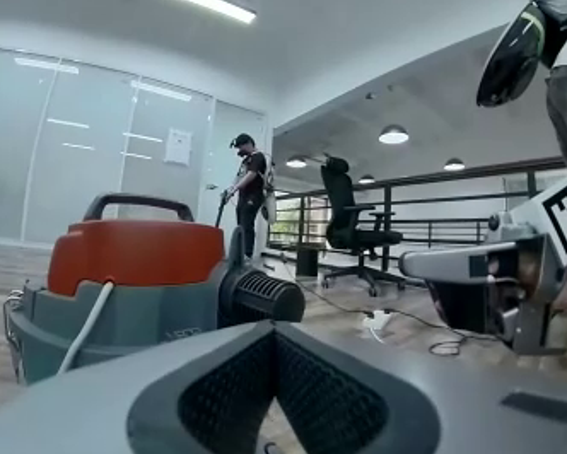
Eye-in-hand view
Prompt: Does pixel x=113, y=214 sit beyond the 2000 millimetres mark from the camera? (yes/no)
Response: Yes.

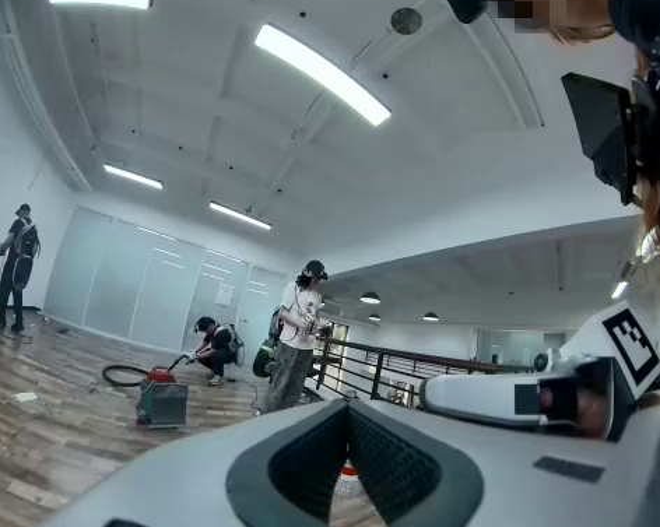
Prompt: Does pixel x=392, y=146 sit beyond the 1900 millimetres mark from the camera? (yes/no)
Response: Yes.

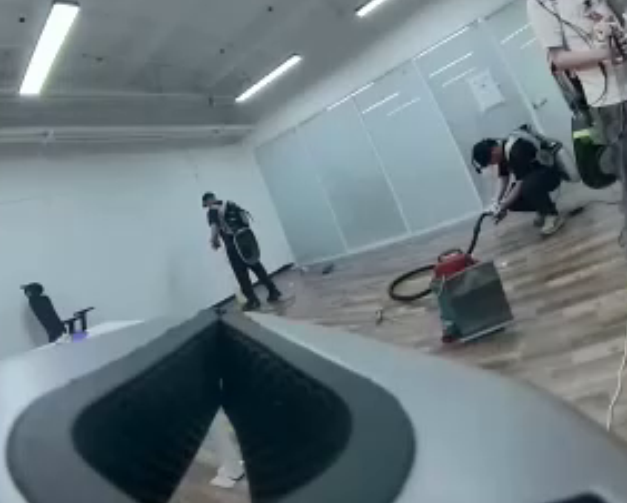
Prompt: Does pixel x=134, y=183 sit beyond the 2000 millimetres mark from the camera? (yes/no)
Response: Yes.

